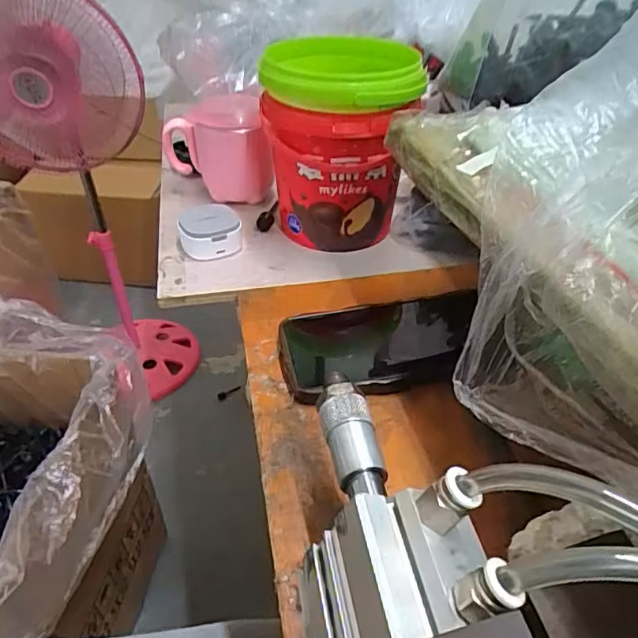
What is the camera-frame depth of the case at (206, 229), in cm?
49.3
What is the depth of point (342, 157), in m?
0.420
